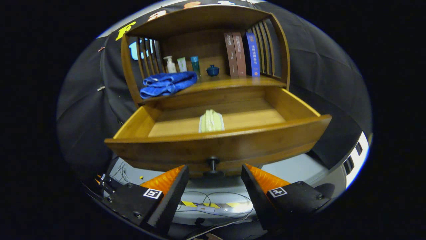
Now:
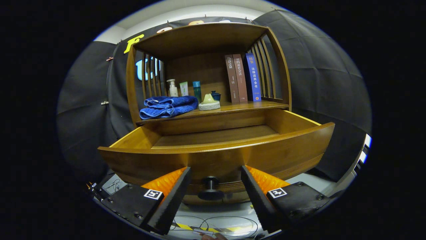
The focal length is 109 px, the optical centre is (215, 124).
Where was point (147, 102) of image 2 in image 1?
[146, 81]
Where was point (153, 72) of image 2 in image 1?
[148, 50]
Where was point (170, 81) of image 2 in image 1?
[168, 58]
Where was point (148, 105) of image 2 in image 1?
[148, 85]
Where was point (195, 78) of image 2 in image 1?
[192, 53]
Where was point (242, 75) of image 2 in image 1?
[241, 52]
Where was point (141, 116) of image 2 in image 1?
[142, 95]
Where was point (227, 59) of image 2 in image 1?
[226, 36]
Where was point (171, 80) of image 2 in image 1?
[168, 57]
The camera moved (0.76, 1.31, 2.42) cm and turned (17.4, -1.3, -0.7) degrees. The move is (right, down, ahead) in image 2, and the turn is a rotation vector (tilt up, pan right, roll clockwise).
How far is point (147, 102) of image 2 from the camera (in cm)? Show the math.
In image 1: (146, 81)
Lens distortion: too large to triangulate
Estimated depth ~ 36.1 cm
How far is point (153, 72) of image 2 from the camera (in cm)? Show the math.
In image 1: (148, 50)
Lens distortion: too large to triangulate
Estimated depth ~ 46.2 cm
